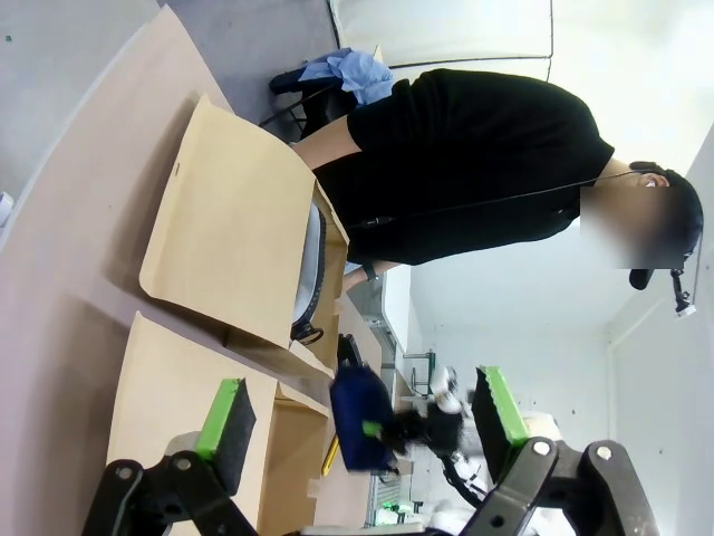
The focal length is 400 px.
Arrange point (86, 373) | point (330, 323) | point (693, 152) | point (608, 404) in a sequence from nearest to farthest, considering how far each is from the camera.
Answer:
point (86, 373), point (330, 323), point (693, 152), point (608, 404)

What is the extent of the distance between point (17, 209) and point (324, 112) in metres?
2.002

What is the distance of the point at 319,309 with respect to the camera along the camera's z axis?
0.657 m

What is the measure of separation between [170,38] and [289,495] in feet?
2.005

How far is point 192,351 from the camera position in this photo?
31.4cm

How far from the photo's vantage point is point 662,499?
7.633 feet

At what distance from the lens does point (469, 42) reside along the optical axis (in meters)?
3.020

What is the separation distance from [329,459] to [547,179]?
0.716 meters

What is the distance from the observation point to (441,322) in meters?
4.837

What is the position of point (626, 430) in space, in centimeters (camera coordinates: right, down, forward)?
(273.3, 158.7, 324.7)

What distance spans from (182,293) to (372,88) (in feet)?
7.006

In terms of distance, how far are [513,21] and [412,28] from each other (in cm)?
89.3

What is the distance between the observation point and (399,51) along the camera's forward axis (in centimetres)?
328.5

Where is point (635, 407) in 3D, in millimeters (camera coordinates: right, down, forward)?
(2770, 1323, 3203)

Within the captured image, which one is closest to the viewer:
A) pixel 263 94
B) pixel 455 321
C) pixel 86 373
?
pixel 86 373

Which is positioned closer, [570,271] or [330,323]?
[330,323]

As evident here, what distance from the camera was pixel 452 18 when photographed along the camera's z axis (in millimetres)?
2893

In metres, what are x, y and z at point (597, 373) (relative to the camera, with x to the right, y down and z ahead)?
(2.637, 1.091, 3.809)

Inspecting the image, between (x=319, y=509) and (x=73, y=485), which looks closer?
(x=73, y=485)

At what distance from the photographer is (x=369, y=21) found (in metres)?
3.141

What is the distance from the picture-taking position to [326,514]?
764 mm

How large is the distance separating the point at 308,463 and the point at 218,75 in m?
1.723

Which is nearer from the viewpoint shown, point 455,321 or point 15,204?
point 15,204
